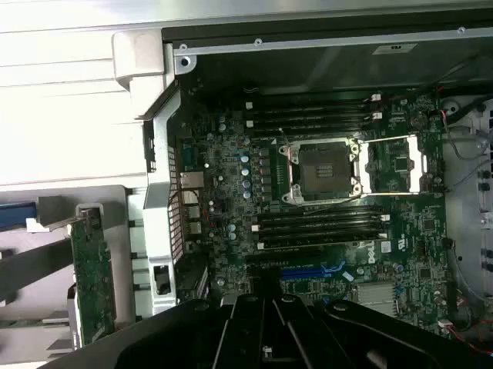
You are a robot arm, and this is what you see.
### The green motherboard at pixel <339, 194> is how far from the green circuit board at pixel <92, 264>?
28.0 cm.

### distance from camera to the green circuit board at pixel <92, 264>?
31.1 cm.

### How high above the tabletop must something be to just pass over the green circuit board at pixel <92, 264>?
7.9 cm.

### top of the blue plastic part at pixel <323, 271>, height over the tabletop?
2.7 cm.

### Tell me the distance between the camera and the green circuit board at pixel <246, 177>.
35.0 cm.

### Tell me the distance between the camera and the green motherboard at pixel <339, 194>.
35.2 cm.

